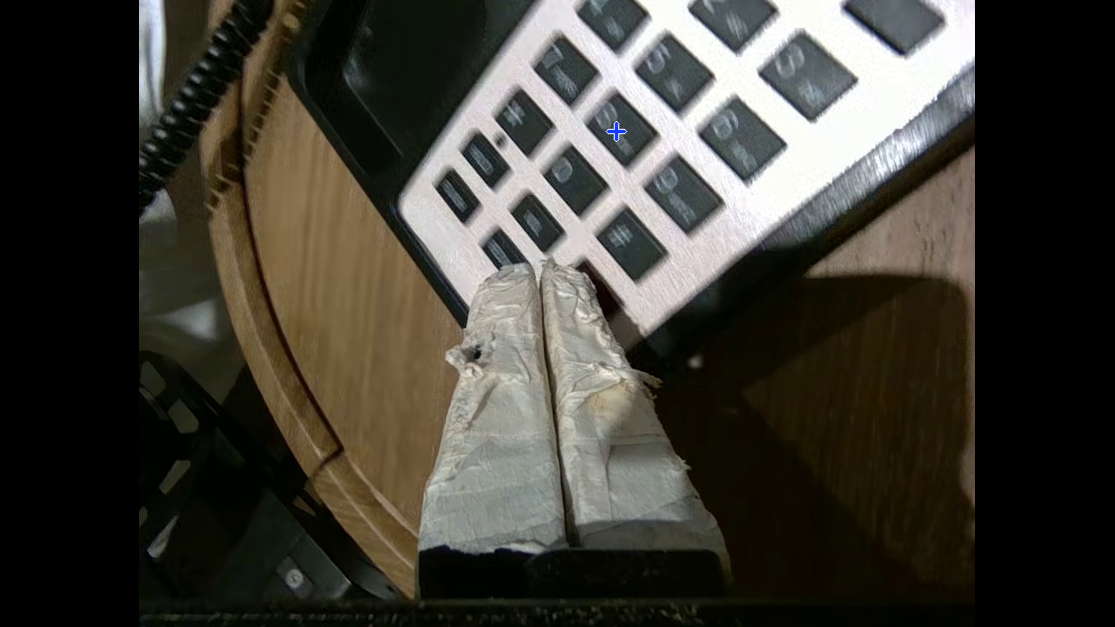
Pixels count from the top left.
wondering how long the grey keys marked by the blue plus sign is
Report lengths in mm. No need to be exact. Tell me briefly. Estimated 14 millimeters.
